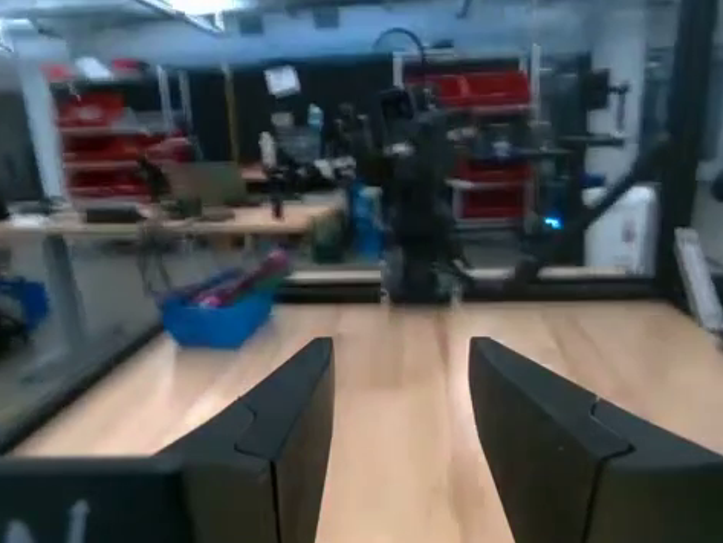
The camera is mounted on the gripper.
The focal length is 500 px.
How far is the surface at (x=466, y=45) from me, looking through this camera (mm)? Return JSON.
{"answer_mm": 4694}

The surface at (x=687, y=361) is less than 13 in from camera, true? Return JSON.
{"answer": false}

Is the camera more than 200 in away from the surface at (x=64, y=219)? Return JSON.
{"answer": false}

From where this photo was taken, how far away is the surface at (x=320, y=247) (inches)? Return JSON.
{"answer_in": 86.2}

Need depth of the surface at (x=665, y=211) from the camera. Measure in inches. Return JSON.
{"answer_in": 27.5}

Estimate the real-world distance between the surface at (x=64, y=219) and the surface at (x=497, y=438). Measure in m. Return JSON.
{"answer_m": 2.540}

